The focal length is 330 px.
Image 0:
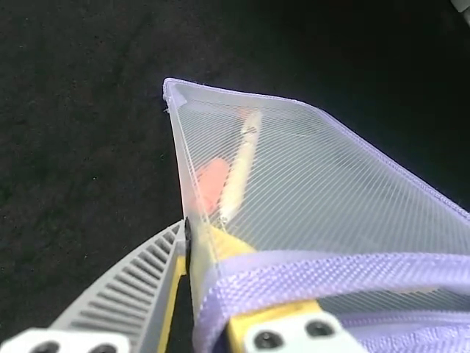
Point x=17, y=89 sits 0.25 m from the camera.
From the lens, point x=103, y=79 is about 0.26 m away.
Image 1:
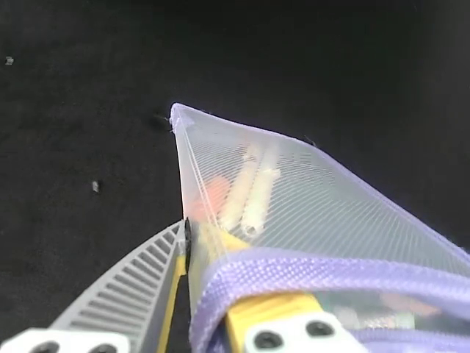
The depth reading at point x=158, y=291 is 0.09 m.
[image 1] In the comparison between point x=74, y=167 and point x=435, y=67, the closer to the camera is point x=74, y=167.
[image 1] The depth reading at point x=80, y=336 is 0.07 m.
